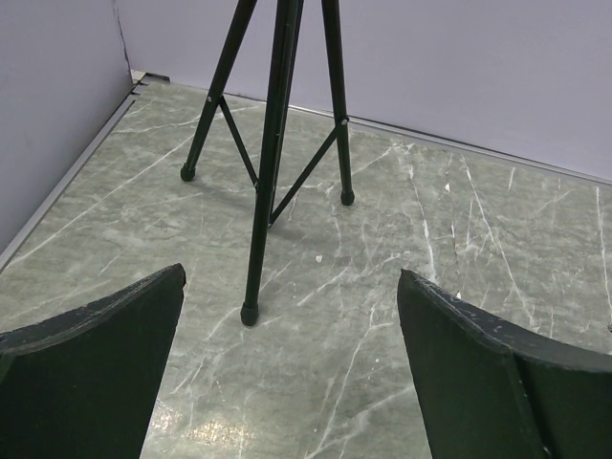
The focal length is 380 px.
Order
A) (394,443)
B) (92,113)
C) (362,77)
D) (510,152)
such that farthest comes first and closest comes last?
1. (510,152)
2. (362,77)
3. (92,113)
4. (394,443)

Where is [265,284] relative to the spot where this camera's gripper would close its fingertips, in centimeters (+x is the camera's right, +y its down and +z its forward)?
(-3.9, 4.2, 27.5)

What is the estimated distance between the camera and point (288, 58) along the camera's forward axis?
0.855 ft

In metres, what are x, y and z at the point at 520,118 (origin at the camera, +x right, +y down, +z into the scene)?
(0.355, -0.187, 0.609)

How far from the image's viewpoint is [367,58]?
581 mm

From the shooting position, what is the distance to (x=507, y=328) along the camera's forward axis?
3.48 inches

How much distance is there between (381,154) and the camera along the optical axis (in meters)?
0.594

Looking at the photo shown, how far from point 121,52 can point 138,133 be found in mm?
171

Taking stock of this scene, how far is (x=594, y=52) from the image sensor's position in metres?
0.514

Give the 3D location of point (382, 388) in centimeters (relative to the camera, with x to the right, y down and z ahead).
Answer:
(7.9, 15.8, 37.6)

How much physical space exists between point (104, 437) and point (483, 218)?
1.816 feet

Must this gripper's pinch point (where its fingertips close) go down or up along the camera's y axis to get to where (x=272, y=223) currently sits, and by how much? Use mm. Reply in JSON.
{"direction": "up", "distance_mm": 28}

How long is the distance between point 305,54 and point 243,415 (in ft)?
1.690

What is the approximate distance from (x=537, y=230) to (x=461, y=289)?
185 millimetres

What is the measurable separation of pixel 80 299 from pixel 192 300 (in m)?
0.112

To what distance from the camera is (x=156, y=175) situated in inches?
19.54

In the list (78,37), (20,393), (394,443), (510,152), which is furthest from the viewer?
(510,152)

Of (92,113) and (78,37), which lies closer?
(78,37)

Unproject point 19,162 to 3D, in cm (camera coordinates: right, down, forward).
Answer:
(-33.1, -8.1, 43.0)

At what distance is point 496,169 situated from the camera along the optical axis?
24.34 inches

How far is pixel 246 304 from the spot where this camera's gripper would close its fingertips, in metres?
0.239

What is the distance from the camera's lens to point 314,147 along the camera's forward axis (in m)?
0.579

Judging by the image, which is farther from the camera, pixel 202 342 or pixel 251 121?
pixel 251 121

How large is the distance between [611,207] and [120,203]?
2.439 ft

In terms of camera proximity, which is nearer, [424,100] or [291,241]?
[291,241]

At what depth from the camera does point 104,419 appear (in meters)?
0.092

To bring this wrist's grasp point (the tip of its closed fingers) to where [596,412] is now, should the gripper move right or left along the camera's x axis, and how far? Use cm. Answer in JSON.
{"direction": "right", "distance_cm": 4.7}
